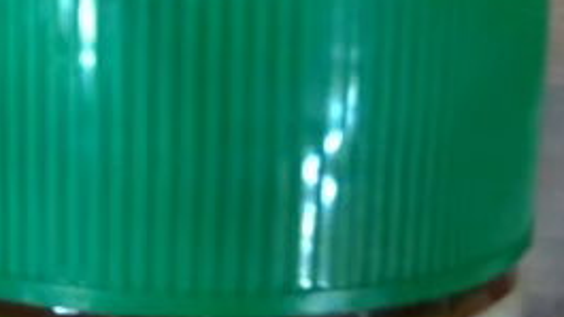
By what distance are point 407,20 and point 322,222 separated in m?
0.016

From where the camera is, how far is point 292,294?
0.053m

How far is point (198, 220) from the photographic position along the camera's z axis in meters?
0.050

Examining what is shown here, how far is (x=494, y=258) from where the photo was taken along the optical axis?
0.066 meters

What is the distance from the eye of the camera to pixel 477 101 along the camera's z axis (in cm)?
6.0

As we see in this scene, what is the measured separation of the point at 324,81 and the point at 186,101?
0.40 inches

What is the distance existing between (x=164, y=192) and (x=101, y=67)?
1.0 cm

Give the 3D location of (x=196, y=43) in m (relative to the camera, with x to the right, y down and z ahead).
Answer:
(-0.006, -0.008, 0.048)

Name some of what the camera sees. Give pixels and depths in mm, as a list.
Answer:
- jar [192, 249]: 50 mm
- green ribbed lid [192, 122]: 49 mm

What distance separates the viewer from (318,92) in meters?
0.051

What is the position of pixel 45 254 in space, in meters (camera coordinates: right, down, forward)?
(-0.018, 0.007, 0.050)

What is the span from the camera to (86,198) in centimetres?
4.9

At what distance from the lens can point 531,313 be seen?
0.123 m

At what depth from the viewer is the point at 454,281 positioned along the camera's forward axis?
6.1cm
